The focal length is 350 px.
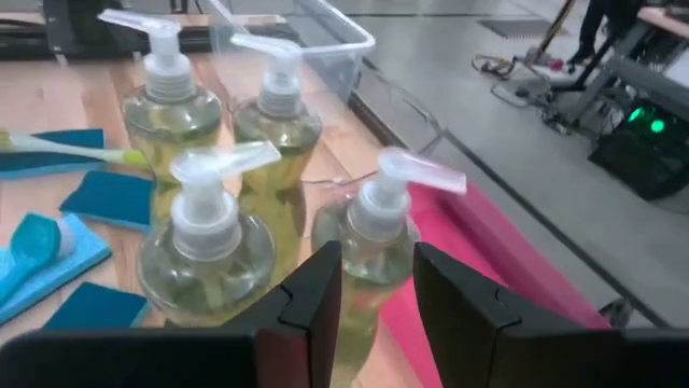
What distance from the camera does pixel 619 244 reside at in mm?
1905

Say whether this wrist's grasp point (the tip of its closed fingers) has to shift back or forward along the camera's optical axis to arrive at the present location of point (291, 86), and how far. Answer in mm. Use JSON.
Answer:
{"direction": "forward", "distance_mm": 117}

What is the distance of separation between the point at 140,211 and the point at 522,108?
9.853 ft

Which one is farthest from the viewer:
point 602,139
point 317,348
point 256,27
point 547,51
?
point 547,51

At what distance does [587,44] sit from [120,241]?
3595mm

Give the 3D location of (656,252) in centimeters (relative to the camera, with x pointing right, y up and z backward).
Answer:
(173.8, -32.1, -191.8)

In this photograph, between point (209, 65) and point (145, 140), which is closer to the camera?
point (145, 140)

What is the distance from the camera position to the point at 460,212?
479 millimetres

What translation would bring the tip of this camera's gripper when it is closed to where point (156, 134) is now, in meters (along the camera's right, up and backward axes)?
(-0.136, 0.059, -0.122)

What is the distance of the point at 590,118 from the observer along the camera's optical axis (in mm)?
2784

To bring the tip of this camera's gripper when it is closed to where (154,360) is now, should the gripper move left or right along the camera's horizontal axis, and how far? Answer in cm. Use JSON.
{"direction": "left", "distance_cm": 3.0}

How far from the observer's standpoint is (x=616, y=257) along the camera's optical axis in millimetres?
1834

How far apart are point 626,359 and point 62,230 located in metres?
0.46

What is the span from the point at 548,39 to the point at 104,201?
372.0 centimetres

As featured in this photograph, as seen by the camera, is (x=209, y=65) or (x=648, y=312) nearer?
(x=209, y=65)

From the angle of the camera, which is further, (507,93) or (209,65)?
(507,93)

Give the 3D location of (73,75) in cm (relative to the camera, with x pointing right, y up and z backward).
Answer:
(-44.0, 19.3, -55.9)

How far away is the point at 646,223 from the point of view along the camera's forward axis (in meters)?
2.08

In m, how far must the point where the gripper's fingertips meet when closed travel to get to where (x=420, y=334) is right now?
0.30

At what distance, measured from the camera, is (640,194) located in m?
2.25

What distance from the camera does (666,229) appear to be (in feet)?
6.86

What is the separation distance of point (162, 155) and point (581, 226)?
225.4 centimetres

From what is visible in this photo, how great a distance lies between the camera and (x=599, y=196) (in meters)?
2.17

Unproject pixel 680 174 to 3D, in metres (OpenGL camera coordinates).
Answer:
(2.050, 0.127, -2.099)

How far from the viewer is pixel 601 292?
1.64 m

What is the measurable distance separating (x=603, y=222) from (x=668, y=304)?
50.1cm

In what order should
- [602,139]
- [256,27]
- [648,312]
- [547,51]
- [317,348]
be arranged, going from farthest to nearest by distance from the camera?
[547,51] > [602,139] > [648,312] > [256,27] > [317,348]
